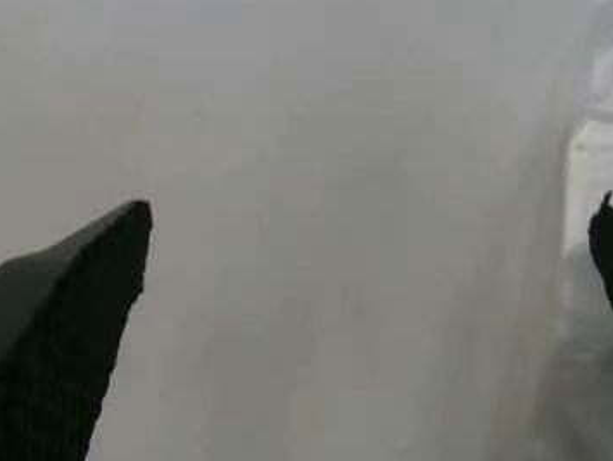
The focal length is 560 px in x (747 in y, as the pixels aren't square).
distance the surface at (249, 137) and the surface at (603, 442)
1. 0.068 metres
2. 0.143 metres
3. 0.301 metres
3
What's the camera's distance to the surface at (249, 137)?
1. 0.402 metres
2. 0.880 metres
1
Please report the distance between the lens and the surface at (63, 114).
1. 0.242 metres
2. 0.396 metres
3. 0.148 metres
2
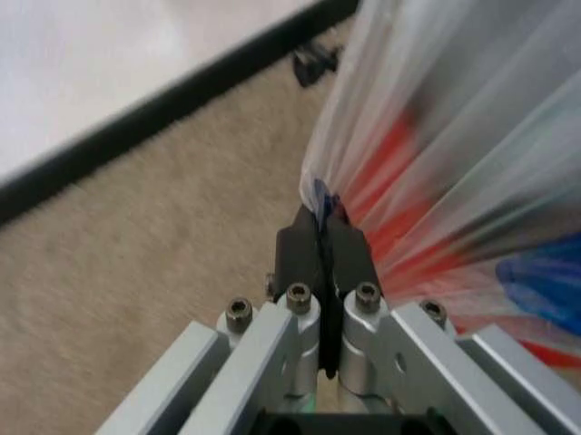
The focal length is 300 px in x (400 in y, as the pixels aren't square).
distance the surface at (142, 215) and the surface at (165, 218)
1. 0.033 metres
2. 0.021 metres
1
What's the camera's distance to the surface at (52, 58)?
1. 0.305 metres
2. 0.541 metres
1
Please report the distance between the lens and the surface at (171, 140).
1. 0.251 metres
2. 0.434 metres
2
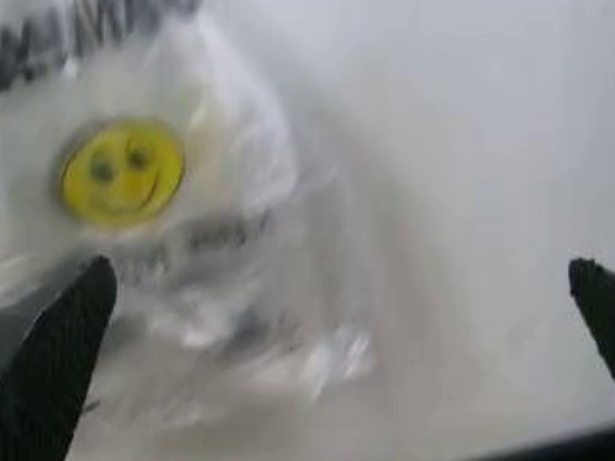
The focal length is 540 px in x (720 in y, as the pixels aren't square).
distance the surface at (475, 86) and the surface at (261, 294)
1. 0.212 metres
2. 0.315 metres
1
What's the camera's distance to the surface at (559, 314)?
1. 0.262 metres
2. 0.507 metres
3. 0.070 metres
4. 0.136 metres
2
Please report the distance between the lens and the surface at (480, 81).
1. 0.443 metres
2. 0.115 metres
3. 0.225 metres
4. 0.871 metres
1
